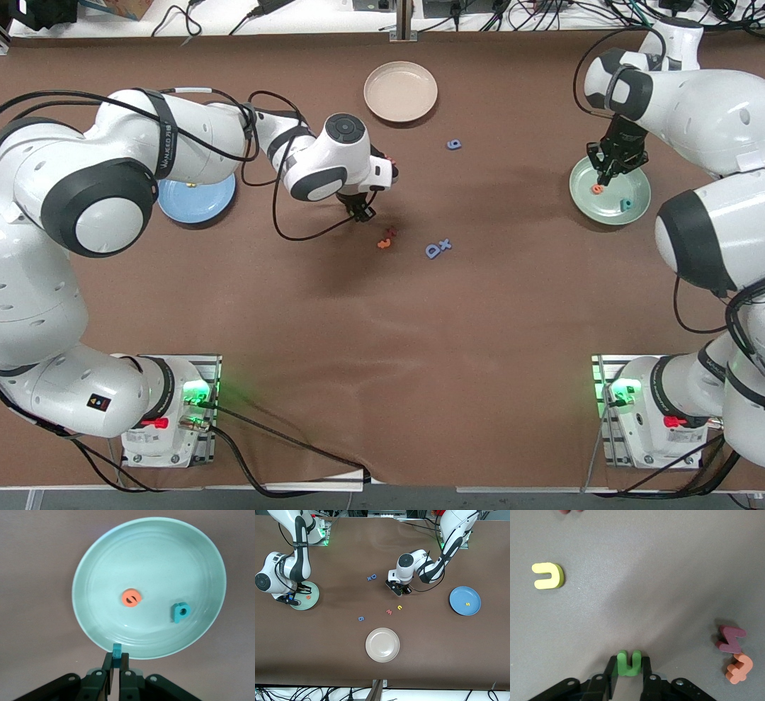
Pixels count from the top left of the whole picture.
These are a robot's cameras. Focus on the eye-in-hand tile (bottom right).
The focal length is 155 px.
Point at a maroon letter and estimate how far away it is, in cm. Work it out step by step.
Pixel: (730, 638)
Opposite edges: (728, 652), (733, 626)
Span in the image = sqrt((733 - 728)^2 + (652 - 626)^2) = 26 px
True span: about 2.5 cm
Distance = focal length * true span / span in the image = 155 * 2.5 / 26 = 14.9 cm
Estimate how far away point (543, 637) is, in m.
0.154
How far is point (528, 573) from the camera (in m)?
0.146
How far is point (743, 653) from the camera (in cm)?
15.3
